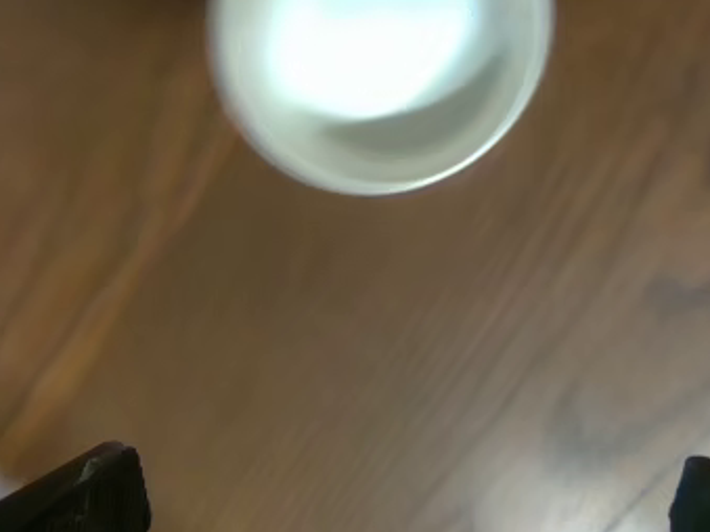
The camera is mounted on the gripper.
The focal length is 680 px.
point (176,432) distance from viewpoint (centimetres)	32.5
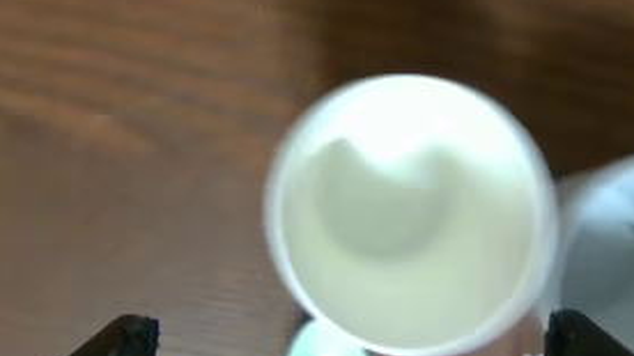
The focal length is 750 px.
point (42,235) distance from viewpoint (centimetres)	29.2
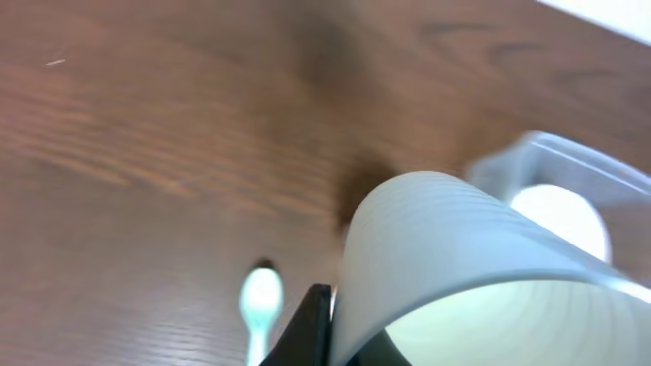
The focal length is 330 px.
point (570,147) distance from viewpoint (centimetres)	29.3
